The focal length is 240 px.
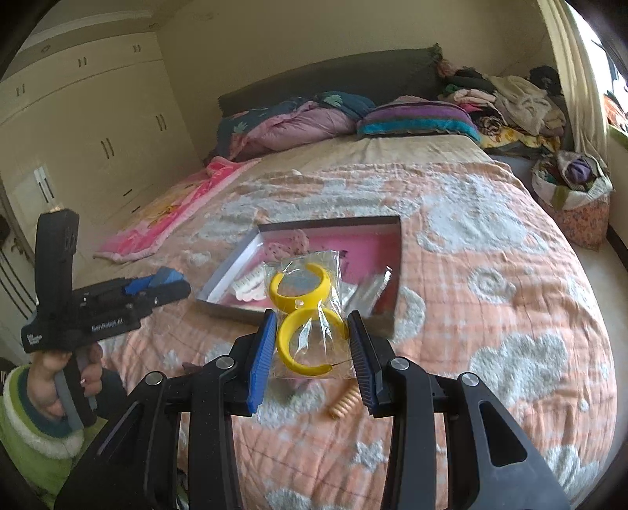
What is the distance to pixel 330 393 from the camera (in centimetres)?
23.5

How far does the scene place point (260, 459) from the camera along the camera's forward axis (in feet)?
0.606

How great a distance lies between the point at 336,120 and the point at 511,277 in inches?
49.73

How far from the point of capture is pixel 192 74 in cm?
198.2

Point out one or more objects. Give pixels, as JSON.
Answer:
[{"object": "tan spiral hair tie", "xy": [345, 401]}, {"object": "wardrobe", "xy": [90, 130]}, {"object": "box", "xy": [398, 251]}]

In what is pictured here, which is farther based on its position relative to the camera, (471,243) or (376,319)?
(471,243)

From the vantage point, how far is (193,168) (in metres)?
2.684

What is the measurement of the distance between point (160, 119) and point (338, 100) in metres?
2.263

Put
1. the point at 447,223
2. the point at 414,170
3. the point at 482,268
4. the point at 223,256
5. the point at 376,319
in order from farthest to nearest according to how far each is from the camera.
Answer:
1. the point at 414,170
2. the point at 223,256
3. the point at 447,223
4. the point at 482,268
5. the point at 376,319

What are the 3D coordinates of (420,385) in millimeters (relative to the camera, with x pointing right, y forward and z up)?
(35, 66, -43)

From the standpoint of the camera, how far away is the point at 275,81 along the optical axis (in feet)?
5.999

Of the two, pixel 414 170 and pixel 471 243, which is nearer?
pixel 471 243

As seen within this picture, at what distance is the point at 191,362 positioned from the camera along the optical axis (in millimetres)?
303

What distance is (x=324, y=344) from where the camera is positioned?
117 millimetres

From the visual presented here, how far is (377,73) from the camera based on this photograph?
152.2cm

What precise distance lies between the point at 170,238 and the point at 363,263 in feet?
2.209

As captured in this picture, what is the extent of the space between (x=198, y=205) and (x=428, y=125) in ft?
3.679

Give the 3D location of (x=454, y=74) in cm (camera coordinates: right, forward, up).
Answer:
(107.1, 119.8, 137.5)
